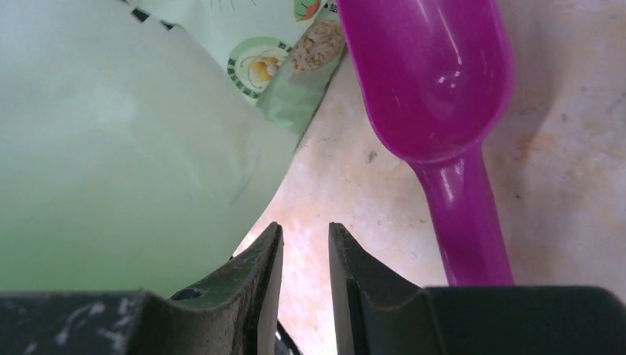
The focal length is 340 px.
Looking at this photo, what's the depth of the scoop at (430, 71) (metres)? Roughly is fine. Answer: 0.14
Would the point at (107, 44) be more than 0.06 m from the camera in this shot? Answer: yes
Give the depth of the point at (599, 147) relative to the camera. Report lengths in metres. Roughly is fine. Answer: 0.12
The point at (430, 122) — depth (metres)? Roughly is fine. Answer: 0.14
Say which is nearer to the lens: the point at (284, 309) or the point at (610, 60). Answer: point at (610, 60)
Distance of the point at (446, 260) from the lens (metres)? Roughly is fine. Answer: 0.13
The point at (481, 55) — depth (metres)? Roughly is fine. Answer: 0.12
